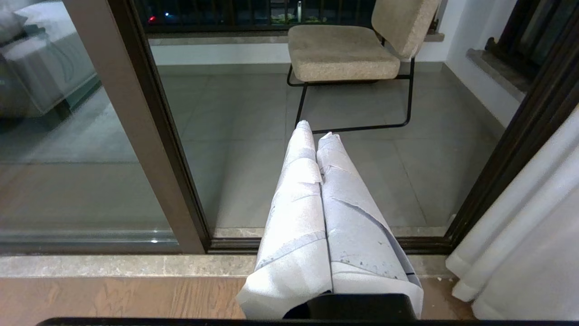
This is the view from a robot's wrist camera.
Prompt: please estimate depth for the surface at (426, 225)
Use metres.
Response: 1.216 m

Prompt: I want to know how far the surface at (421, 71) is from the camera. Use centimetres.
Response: 211.4 cm

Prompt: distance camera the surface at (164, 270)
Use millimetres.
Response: 1039 mm

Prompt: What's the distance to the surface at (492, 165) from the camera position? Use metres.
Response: 0.835 m

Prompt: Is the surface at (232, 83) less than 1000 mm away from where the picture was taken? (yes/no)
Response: No

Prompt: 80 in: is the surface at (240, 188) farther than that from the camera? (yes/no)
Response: No

